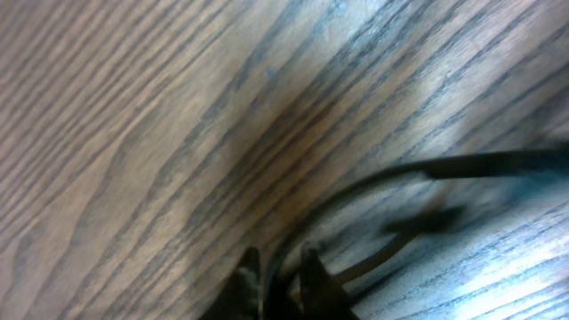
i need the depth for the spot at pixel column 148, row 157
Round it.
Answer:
About 11 cm
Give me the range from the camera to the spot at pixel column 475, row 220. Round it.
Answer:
About 10 cm
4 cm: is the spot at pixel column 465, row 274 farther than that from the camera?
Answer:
Yes
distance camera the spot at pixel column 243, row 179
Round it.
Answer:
About 11 cm
